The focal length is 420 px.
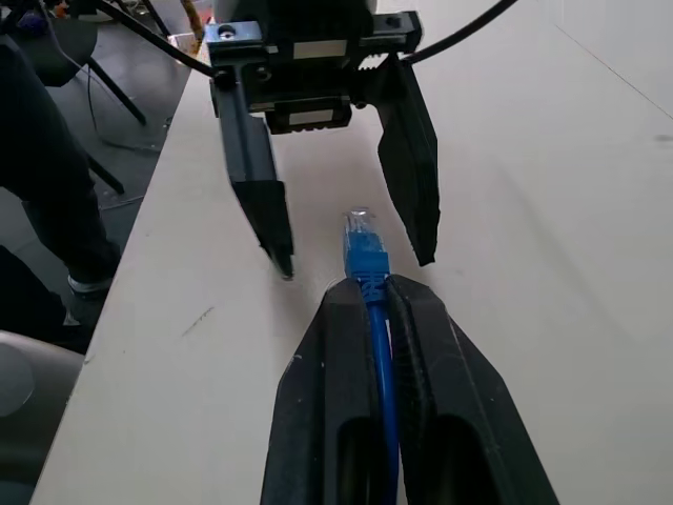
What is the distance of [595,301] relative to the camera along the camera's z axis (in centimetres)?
19.3

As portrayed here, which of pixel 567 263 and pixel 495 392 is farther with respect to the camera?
pixel 567 263

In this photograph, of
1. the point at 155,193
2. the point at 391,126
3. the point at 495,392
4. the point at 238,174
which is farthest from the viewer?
the point at 155,193

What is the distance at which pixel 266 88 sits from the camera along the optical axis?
0.157m

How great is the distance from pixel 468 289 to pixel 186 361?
129 mm

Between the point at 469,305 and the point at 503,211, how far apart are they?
0.242 feet

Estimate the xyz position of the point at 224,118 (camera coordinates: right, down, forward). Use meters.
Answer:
(-0.035, -0.044, 0.134)

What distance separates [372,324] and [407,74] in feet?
0.357

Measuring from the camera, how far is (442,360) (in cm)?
6.5

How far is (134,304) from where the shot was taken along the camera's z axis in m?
0.196

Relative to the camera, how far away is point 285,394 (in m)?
0.065

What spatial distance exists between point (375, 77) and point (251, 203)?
82 millimetres

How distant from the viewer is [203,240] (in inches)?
8.62

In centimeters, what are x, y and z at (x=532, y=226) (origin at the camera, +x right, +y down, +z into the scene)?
(10.9, -1.4, 22.5)

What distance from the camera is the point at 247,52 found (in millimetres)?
137

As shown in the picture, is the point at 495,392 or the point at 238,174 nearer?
the point at 495,392

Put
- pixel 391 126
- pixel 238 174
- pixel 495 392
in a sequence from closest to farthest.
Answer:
1. pixel 495 392
2. pixel 238 174
3. pixel 391 126

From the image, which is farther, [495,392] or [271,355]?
[271,355]

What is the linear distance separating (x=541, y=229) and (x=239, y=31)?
7.03 inches

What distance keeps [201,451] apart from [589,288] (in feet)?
0.612

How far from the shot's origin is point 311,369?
0.220 ft

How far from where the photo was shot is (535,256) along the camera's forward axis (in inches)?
8.28

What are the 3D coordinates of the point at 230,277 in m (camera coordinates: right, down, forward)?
(-0.049, 0.012, 0.202)
